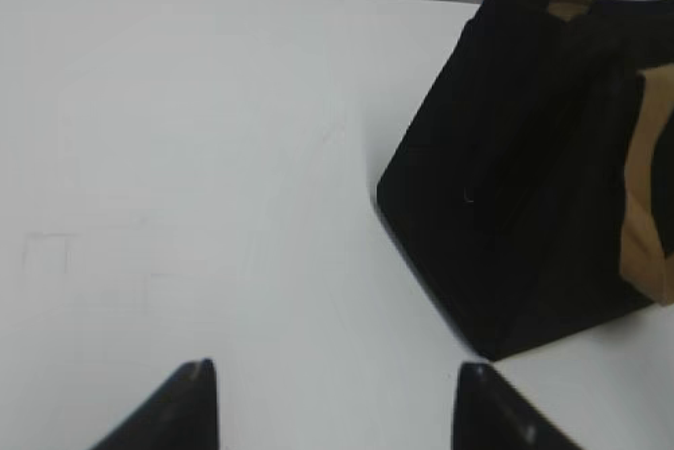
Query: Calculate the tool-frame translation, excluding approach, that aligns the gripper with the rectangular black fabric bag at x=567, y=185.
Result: It's 12 cm right and 2 cm down in the gripper's frame.
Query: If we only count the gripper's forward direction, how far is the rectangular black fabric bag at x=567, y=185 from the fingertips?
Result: Around 22 cm to go.
